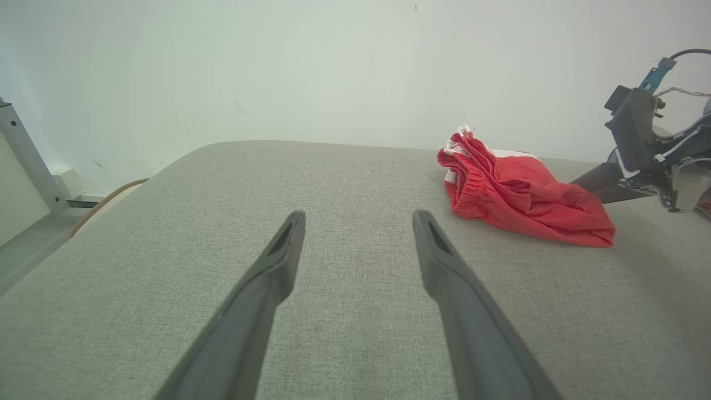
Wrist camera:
The point at x=158, y=314 or the point at x=640, y=58: which one is farther away from the camera? -> The point at x=640, y=58.
The point at x=159, y=280 or the point at x=214, y=163: which one is farther away from the camera? -> The point at x=214, y=163.
The point at x=79, y=81 or the point at x=96, y=306: which one is farther away from the camera? -> The point at x=79, y=81.
Please give distance of the point at x=96, y=306 from the point at x=214, y=163. -> 0.268 m.
What's the distance to the point at x=95, y=111 from the camera position? -> 0.679 m.
